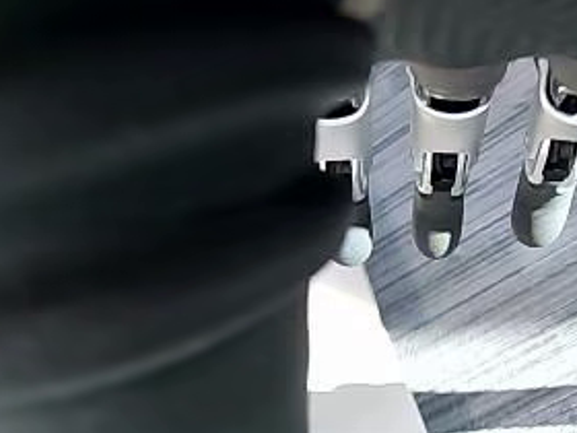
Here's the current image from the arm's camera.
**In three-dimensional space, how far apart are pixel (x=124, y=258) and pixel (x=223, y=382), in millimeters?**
Straight line: 15 mm.

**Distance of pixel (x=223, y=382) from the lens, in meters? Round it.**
Roughly 0.06 m from the viewpoint.

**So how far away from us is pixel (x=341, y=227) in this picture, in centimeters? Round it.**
I'd say 7 cm.

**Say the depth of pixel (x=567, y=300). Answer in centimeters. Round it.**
Estimated at 55 cm.

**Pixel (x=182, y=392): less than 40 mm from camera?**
no

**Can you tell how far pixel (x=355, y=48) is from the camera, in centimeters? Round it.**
I'd estimate 6 cm.

